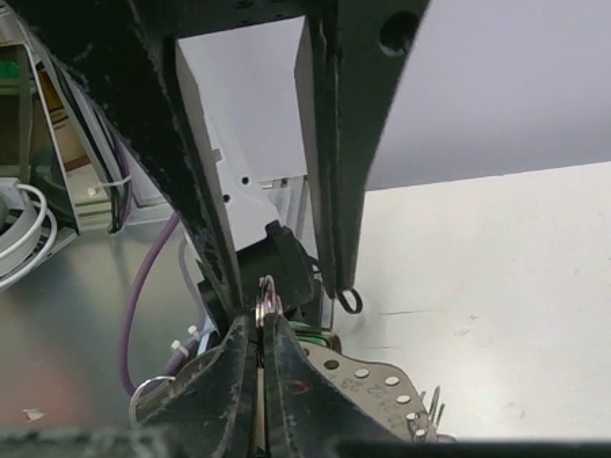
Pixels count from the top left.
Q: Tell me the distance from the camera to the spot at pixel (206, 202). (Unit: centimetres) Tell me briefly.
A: It's roughly 13.7 centimetres from the lens.
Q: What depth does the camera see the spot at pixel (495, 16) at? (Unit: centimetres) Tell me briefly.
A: The depth is 62.3 centimetres.
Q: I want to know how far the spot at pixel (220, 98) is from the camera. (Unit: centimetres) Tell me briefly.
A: 69.0 centimetres, roughly.
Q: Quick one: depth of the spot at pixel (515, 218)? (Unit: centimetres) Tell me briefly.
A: About 61.0 centimetres from the camera.
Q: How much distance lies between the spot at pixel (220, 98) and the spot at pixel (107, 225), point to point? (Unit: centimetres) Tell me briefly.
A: About 23.1 centimetres, straight-line.
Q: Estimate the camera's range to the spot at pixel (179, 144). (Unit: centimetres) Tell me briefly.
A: Depth: 12.4 centimetres.
